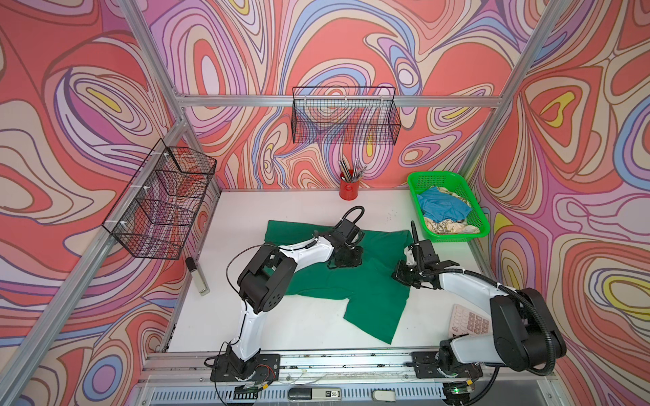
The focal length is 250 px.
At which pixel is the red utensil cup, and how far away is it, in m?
(348, 190), 1.163 m
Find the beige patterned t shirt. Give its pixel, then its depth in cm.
(444, 227), 104.3 cm
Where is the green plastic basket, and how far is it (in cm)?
(448, 207), 108.7 cm
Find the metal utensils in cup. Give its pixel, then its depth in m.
(350, 175), 1.176 m
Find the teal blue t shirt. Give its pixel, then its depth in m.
(436, 205), 1.110 m
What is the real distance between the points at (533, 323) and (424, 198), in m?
0.70
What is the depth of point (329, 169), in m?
1.21
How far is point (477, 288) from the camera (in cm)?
53.2
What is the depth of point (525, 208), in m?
0.83
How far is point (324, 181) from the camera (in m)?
1.25
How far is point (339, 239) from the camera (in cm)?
77.4
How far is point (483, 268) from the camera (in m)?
1.00
